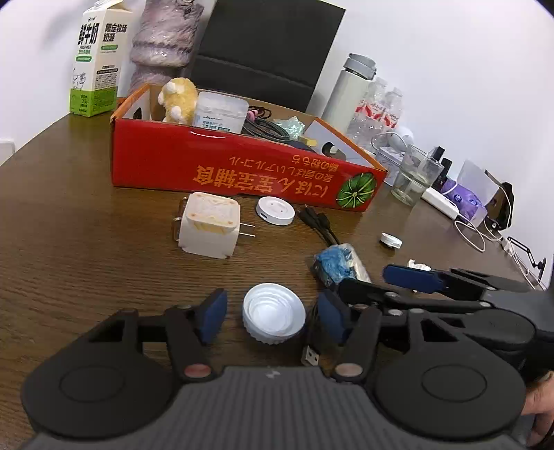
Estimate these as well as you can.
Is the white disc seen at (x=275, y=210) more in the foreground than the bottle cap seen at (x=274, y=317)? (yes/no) no
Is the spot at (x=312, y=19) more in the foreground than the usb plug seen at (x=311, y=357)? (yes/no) no
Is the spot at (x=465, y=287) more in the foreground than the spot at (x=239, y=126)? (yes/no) yes
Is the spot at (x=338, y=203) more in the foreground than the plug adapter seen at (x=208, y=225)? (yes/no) no
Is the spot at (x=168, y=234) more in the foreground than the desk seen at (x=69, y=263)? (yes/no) no
